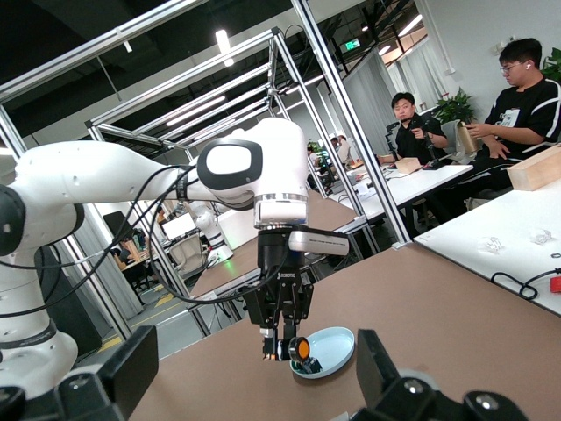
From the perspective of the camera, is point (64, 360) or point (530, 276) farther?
point (530, 276)

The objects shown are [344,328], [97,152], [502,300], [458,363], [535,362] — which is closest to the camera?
[97,152]

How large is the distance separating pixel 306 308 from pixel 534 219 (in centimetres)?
91.8

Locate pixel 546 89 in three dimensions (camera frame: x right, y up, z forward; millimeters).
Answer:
(1791, 833, 2279)

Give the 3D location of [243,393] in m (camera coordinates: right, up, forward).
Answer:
(-0.105, -0.486, 0.903)

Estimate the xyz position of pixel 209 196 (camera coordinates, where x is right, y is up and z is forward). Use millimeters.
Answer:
(-130, 28, 610)

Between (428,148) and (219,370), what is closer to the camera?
(219,370)

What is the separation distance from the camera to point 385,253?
135.4cm

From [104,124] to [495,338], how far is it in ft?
6.999

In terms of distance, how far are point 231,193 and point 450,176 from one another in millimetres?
1902

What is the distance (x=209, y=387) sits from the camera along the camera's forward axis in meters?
1.007

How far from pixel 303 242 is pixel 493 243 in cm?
82.1

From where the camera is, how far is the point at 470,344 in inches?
27.78

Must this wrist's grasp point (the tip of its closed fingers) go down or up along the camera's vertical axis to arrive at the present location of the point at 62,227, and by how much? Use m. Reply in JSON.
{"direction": "up", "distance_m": 0.032}

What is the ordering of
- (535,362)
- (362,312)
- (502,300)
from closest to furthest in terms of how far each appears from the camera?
(535,362), (502,300), (362,312)

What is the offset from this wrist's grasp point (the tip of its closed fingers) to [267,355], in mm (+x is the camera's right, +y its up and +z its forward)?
(-14, -179, 399)

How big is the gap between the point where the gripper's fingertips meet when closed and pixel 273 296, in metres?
0.401

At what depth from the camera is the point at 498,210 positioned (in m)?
1.250

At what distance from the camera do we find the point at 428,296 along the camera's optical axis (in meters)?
0.942

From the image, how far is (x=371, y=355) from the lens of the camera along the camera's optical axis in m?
0.124

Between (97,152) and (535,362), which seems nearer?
(97,152)

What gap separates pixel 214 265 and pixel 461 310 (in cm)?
202.9

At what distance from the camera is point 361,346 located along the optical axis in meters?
0.138

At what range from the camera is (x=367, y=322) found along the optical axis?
0.958 meters

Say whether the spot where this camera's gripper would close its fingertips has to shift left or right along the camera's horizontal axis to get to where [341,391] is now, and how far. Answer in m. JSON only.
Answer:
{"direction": "right", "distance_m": 0.142}

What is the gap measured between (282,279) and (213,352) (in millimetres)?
820

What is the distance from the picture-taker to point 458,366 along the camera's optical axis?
0.668m
